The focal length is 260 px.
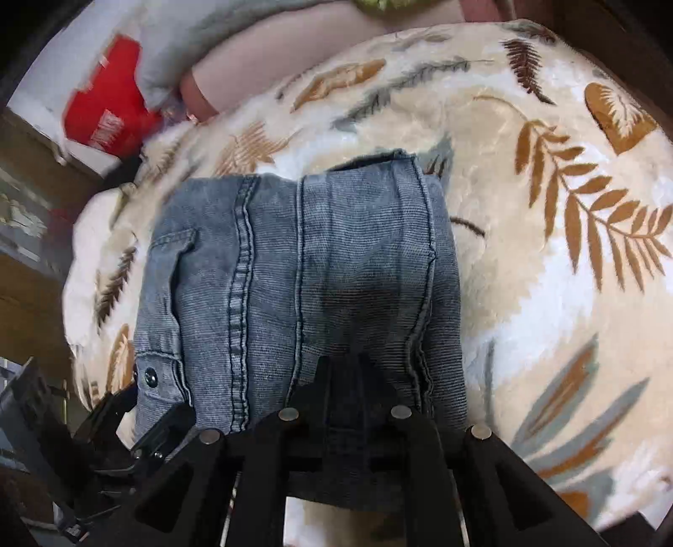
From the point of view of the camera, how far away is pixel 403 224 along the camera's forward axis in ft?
0.353

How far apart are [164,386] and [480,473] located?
0.159 m

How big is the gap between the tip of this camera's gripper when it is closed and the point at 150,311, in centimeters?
12.6

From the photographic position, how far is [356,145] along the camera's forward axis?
0.577 feet

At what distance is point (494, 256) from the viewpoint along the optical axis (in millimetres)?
109

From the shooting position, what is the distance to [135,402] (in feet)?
0.517

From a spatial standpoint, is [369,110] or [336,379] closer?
[336,379]

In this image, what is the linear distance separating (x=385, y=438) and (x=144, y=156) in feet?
3.054

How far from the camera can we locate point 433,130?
6.08 inches

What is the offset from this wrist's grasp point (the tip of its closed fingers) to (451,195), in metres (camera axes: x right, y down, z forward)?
(0.064, -0.095, 0.003)

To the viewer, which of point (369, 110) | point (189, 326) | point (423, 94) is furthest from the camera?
point (369, 110)

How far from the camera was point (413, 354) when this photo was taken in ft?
0.316

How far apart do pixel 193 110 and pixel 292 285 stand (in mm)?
724

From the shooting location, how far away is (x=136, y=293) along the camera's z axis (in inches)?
10.96

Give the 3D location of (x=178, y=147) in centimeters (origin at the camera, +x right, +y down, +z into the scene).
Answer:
(-40.7, -37.3, 47.7)

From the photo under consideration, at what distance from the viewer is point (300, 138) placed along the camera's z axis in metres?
0.224

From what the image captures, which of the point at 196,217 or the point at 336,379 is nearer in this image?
the point at 336,379

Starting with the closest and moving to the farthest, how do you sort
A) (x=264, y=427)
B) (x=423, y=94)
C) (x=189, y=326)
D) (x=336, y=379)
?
(x=264, y=427) < (x=336, y=379) < (x=189, y=326) < (x=423, y=94)

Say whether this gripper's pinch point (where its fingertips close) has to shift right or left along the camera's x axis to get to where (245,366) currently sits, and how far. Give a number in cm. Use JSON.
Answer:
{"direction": "left", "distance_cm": 4.5}

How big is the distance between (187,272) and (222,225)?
33 mm

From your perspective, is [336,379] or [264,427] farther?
[336,379]

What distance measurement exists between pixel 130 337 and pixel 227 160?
0.884 feet

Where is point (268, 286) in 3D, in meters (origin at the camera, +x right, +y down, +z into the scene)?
(-0.033, -0.004, 0.116)

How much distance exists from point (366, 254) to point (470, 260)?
53mm

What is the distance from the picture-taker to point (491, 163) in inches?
4.65

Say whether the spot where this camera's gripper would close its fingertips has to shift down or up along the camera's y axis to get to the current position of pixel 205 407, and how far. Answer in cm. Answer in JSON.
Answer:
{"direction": "down", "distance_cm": 2.1}

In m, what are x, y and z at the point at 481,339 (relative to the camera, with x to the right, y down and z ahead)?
(0.062, 0.019, 0.100)
